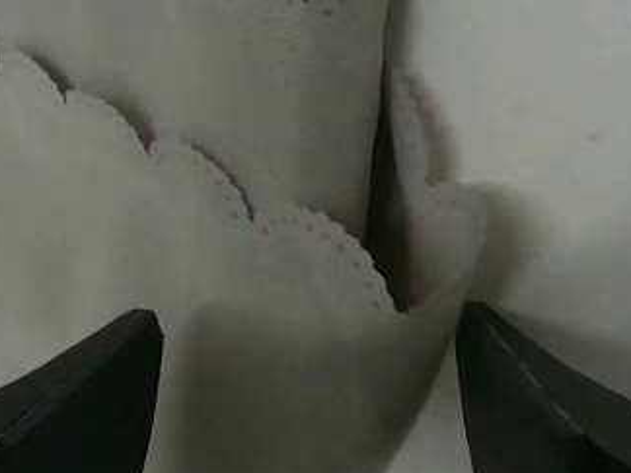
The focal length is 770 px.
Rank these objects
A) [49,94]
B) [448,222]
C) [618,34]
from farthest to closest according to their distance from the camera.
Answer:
[49,94], [448,222], [618,34]

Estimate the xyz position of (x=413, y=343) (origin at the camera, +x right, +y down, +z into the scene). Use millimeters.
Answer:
(17, 18, 133)

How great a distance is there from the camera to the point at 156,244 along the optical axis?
160 millimetres

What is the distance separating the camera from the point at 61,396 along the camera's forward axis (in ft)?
0.325

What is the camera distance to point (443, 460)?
0.528 ft

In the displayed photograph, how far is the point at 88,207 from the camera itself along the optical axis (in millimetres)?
177

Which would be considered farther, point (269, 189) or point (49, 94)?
point (49, 94)

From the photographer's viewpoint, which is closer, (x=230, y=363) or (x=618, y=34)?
(x=618, y=34)

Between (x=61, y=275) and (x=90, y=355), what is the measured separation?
7.7 centimetres

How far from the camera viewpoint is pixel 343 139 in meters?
0.137

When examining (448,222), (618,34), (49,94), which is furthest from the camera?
(49,94)

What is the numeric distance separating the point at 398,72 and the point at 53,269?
0.100 meters

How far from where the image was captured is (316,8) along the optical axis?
0.132 m

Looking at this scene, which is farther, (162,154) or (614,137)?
(162,154)

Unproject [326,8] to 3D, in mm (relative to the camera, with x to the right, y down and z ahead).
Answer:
(2, -39, 132)

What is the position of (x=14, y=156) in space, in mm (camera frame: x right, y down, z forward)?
(-77, -20, 198)

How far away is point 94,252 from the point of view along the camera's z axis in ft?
0.582

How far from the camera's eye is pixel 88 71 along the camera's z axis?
17.4 centimetres

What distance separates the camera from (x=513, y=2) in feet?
0.419

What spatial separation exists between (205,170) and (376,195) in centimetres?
3.3

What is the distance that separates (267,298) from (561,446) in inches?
2.79

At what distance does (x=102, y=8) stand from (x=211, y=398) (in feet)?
0.285

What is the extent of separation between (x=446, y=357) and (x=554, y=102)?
0.053 m
